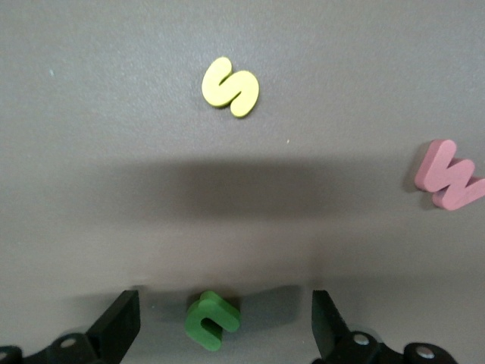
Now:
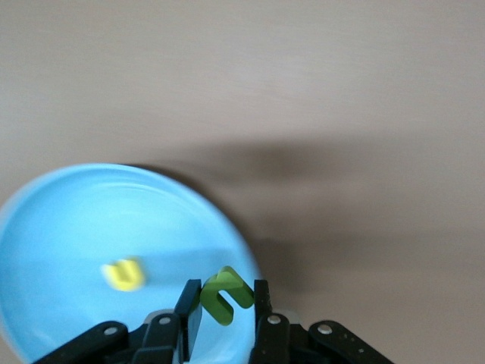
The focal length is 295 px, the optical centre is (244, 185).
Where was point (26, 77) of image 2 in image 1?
out of view
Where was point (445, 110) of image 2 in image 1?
out of view
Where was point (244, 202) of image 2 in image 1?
out of view
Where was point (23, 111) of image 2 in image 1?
out of view
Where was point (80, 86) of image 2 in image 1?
out of view
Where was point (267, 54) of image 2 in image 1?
out of view
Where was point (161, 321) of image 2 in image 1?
on the gripper
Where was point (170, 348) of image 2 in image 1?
on the gripper
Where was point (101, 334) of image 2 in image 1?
on the gripper
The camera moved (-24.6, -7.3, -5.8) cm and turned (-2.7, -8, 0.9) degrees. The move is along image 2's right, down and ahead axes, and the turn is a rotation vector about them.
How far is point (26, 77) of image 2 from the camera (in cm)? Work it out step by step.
In image 1: out of view, so can't triangulate
Depth ≈ 19.8 cm
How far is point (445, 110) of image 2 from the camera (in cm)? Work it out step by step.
In image 1: out of view, so can't triangulate
Depth ≈ 18.2 cm
